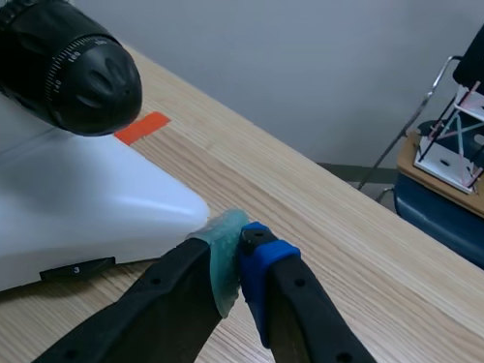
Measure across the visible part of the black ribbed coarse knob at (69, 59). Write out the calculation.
Real span: about 5.2 cm
Edge pixels: (31, 113), (96, 22)
Apparent span = sqrt((96 - 31)^2 + (113 - 22)^2) = 112 px
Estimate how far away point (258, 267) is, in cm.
10.4
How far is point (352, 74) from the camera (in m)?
1.102
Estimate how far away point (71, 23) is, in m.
0.165
